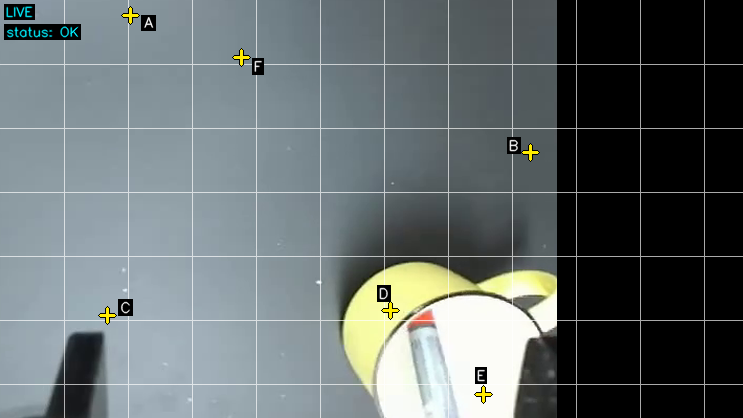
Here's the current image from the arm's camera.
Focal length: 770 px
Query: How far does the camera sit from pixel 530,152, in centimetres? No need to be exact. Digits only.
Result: 50
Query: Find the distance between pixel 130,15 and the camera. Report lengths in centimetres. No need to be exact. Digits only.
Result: 44
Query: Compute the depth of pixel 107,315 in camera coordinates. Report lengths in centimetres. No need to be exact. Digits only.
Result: 47
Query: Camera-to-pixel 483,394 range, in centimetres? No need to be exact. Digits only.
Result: 45
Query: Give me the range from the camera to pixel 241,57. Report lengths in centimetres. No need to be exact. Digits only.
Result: 45
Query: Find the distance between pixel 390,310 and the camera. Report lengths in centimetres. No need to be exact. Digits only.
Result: 44
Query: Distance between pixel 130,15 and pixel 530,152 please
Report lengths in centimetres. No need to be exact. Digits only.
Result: 26
